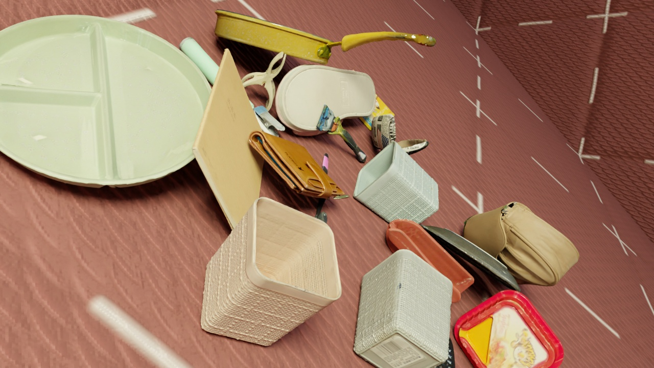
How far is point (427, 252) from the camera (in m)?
0.66
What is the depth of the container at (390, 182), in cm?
76.0
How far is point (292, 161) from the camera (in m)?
0.60
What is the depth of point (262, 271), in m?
0.40
